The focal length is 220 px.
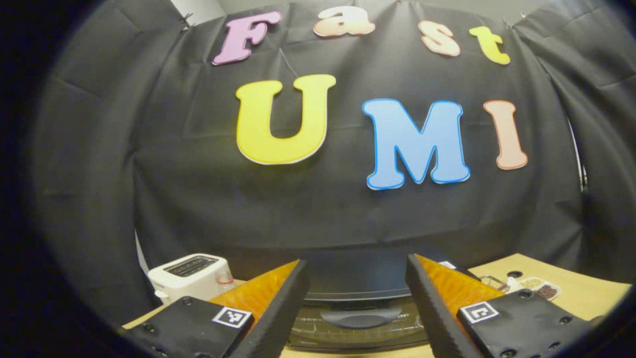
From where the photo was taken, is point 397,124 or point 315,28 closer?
point 397,124

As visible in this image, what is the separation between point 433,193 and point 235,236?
66.3cm

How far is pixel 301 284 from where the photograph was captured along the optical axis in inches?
5.29

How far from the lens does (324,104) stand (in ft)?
2.167

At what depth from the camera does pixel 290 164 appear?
25.66 inches

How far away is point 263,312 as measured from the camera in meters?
0.082

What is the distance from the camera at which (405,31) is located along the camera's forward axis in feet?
2.249

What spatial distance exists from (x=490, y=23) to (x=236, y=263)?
190.6 centimetres

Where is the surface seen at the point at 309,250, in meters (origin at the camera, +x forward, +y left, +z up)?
(0.648, 0.031, -0.256)

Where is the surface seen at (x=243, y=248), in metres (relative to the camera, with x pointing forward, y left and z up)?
(0.660, 0.253, -0.263)

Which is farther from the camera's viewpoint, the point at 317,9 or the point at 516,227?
the point at 317,9

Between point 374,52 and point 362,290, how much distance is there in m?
0.864

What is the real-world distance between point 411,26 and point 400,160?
0.750 metres

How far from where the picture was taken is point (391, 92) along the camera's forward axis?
0.656 m

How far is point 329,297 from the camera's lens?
11.44 inches

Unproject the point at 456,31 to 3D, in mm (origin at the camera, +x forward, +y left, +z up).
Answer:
(661, -657, 832)

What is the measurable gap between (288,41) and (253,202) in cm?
73.9

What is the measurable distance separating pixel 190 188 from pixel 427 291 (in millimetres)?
767

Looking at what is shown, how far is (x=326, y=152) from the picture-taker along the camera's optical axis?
651mm

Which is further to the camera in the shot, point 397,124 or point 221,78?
point 221,78

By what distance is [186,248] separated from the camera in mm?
674
